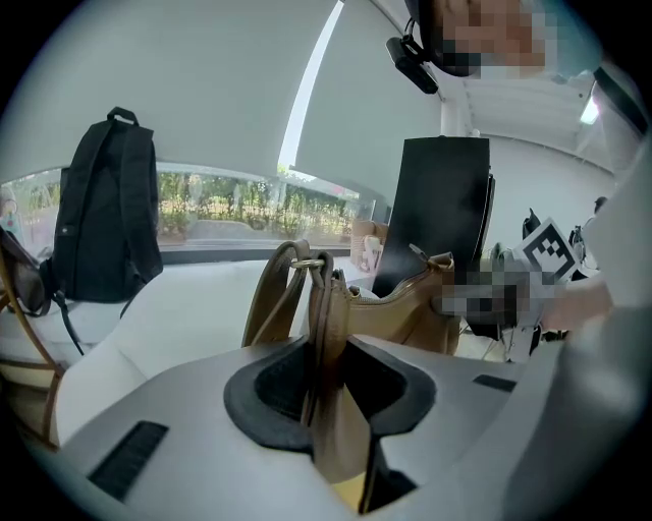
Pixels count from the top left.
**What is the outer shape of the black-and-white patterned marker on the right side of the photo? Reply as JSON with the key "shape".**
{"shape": "square"}

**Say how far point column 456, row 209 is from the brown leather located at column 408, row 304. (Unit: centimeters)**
50.2

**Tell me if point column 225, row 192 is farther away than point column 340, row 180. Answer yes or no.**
no

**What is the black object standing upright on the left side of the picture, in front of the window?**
a black backpack

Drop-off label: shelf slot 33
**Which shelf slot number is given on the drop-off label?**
The drop-off label gives shelf slot 33.

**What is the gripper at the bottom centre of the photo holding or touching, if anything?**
The gripper is holding a tan-brown strap or handle between its black jaws.

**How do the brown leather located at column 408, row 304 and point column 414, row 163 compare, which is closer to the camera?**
brown leather located at column 408, row 304

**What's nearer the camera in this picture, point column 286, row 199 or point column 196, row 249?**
point column 196, row 249

